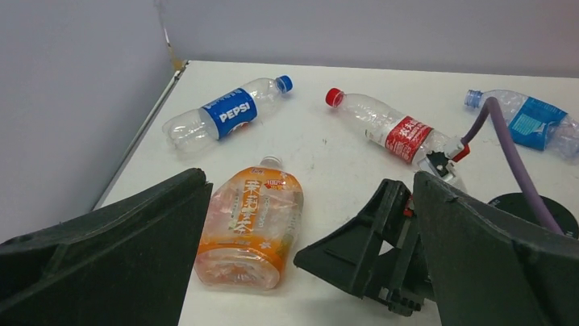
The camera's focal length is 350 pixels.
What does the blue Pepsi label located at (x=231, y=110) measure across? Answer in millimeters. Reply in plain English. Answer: In reality, the blue Pepsi label located at (x=231, y=110) is 71 millimeters wide.
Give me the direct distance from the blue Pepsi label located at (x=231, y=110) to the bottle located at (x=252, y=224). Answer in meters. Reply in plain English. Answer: The distance of the blue Pepsi label located at (x=231, y=110) from the bottle located at (x=252, y=224) is about 0.214 meters.
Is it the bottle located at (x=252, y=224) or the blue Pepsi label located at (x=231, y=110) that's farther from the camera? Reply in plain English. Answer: Of the pair the bottle located at (x=252, y=224) and the blue Pepsi label located at (x=231, y=110), the one farther out is the blue Pepsi label.
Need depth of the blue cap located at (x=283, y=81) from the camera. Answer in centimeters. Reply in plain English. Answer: The blue cap located at (x=283, y=81) is at a depth of 63.4 centimeters.
